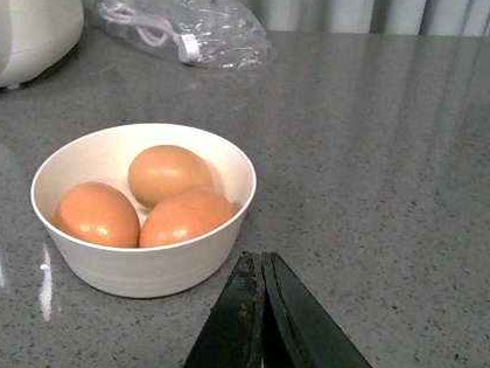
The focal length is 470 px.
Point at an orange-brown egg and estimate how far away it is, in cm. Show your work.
Location: (95, 213)
Endpoints: (58, 204), (139, 222)
Size in pixels = sqrt((139 - 58)**2 + (222 - 204)**2) = 83 px
True size ~ 4.2 cm
Depth = focal length * true size / size in pixels = 470 * 4.2 / 83 = 23.8 cm
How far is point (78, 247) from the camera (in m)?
0.206
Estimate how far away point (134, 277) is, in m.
0.216
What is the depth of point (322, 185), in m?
0.330
